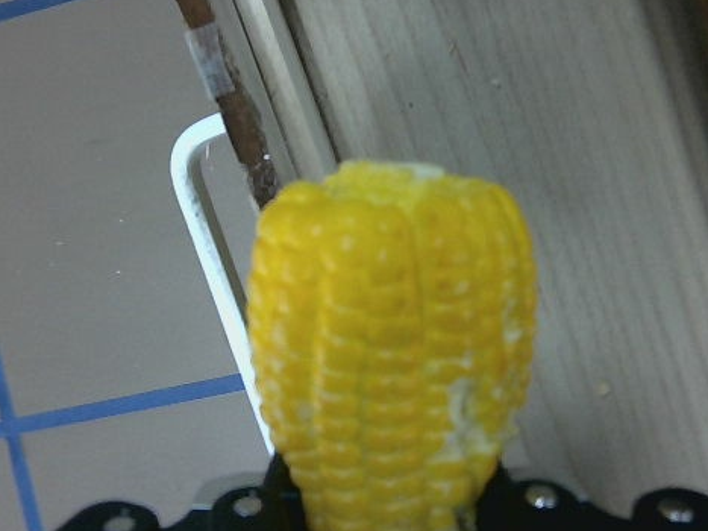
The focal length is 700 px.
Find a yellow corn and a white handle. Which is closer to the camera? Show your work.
Yellow corn: pixel (393, 276), depth ≈ 10.6 cm
White handle: pixel (194, 199), depth ≈ 25.1 cm
Comparison: 10.6 < 25.1
Closer: yellow corn
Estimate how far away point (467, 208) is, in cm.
11.2
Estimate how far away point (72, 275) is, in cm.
41.3
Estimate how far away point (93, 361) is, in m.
0.416
